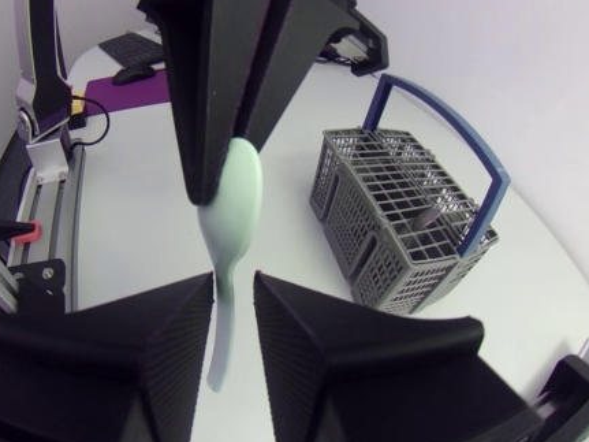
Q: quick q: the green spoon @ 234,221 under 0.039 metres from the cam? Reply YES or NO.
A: NO
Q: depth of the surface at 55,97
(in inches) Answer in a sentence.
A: From the viewpoint of this photo, the surface at 55,97 is 11.6 inches away.
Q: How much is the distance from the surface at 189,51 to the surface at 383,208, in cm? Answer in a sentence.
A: The vector from the surface at 189,51 to the surface at 383,208 has a length of 25.8 centimetres.
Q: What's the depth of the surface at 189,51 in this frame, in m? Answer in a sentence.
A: Relative to the camera, the surface at 189,51 sits at a depth of 0.088 metres.
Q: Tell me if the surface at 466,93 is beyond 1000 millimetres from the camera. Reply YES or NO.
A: NO
